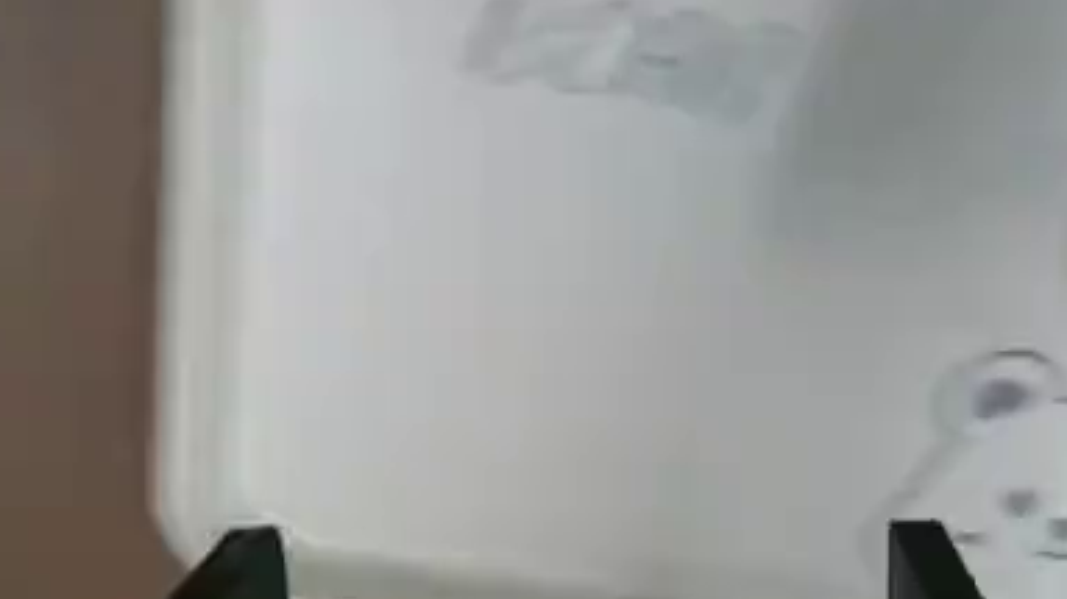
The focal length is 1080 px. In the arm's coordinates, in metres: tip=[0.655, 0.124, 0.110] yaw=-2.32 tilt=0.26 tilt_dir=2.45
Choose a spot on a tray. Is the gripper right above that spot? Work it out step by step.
Tray: at (686, 162)
Going straight down, the gripper lands at: (613, 230)
Offset right in the picture ≈ 0.017 m
Offset up in the picture ≈ 0.017 m
Picture right, in the arm's axes = (cos(yaw), sin(yaw)) = (cos(-2.32), sin(-2.32)) = (-0.681, -0.732)
Picture up, in the arm's axes = (-sin(yaw), cos(yaw)) = (0.732, -0.681)
Move = offset right * picture right + offset up * picture up = 0.017 * (-0.681, -0.732) + 0.017 * (0.732, -0.681) = (0.001, -0.024) m
Goal = tip + move = (0.655, 0.124) + (0.001, -0.024) = (0.656, 0.100) m
Distance to move = sqrt(0.001^2 + (-0.024)^2) = 0.024 m
Lined up (within 0.02 m)? 0.024 >= 0.02, so no
